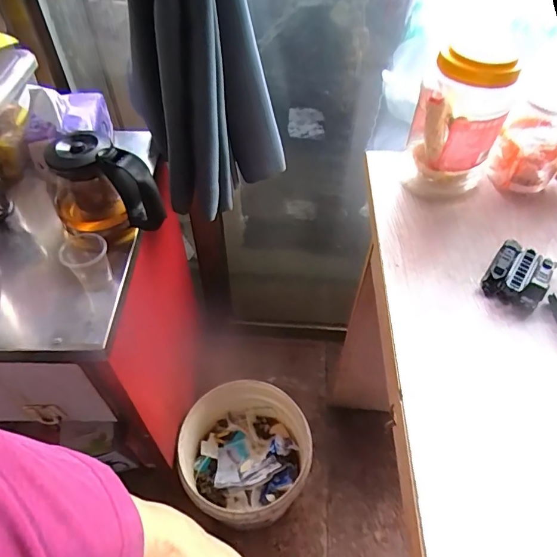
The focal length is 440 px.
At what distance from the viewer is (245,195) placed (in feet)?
4.253

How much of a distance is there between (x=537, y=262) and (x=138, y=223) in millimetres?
474

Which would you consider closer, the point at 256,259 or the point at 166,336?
the point at 166,336

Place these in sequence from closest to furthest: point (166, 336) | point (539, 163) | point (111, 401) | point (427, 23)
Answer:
point (539, 163) < point (111, 401) < point (166, 336) < point (427, 23)

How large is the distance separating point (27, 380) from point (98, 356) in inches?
4.74

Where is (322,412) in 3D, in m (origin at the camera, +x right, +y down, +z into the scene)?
(0.117, 0.360, 1.180)

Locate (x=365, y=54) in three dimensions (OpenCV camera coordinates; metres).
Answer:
(0.169, -0.436, 0.858)

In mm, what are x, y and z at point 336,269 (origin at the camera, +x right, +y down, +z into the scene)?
(192, -29, 1469)

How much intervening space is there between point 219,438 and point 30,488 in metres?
0.856

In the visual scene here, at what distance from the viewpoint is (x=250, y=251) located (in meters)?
1.448

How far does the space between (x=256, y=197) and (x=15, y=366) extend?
0.896 metres

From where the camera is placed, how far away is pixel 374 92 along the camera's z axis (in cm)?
89.6

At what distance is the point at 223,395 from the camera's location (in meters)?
0.973

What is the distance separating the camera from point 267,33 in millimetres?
824

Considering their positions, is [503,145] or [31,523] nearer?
[31,523]

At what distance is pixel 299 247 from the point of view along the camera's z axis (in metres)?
1.446

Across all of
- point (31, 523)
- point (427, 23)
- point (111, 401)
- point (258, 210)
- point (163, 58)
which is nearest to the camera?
point (31, 523)

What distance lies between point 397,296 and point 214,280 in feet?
2.466

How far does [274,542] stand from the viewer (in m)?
1.007

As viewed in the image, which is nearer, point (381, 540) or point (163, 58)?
point (163, 58)

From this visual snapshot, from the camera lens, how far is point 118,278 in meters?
0.556

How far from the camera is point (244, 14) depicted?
1.553 ft

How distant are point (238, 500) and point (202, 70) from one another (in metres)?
0.874
